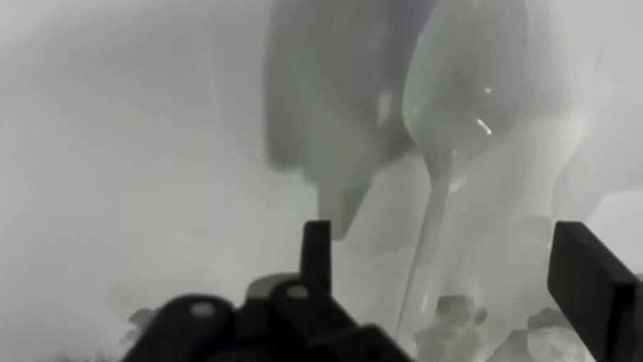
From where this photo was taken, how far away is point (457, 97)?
6.3 inches, roughly.
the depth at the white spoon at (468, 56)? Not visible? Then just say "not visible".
Roughly 6.2 inches from the viewpoint.
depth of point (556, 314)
7.3 inches or so.
